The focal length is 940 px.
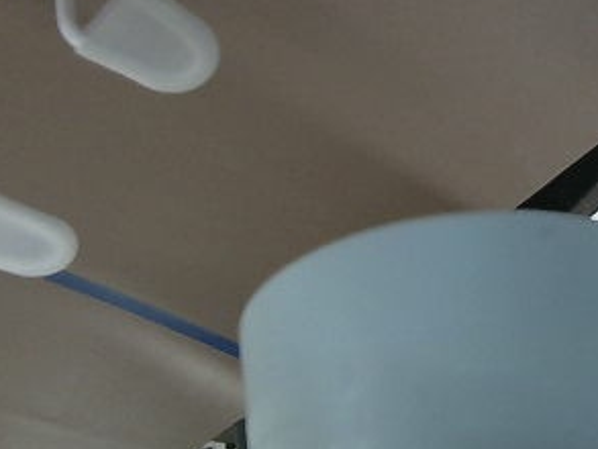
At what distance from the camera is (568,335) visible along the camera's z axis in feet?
0.318

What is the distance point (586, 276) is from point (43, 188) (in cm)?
35.9

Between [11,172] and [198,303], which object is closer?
[11,172]

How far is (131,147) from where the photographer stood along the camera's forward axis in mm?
417

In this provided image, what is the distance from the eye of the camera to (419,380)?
0.097 m

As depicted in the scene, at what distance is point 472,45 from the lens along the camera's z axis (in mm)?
395

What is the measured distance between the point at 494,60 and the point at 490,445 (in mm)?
330

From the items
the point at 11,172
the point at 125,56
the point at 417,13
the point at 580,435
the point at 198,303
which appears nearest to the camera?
the point at 580,435

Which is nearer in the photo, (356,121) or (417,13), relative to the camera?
(417,13)

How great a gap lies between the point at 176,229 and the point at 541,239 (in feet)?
1.207

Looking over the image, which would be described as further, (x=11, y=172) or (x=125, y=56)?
(x=11, y=172)

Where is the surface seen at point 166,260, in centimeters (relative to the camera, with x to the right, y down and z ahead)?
(-6.4, 1.7, 47.5)

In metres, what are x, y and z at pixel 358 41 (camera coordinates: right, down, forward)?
(0.024, -0.075, 0.387)

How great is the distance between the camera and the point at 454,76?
16.02 inches

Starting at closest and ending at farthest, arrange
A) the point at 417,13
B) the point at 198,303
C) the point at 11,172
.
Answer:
the point at 417,13
the point at 11,172
the point at 198,303

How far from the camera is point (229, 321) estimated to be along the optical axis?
0.519 m

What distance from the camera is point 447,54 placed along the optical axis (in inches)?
15.61

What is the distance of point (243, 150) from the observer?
42.5cm

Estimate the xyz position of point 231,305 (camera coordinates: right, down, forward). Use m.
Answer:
(-0.035, 0.042, 0.509)

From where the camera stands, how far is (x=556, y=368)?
95mm

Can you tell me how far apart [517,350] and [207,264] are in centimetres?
39.2
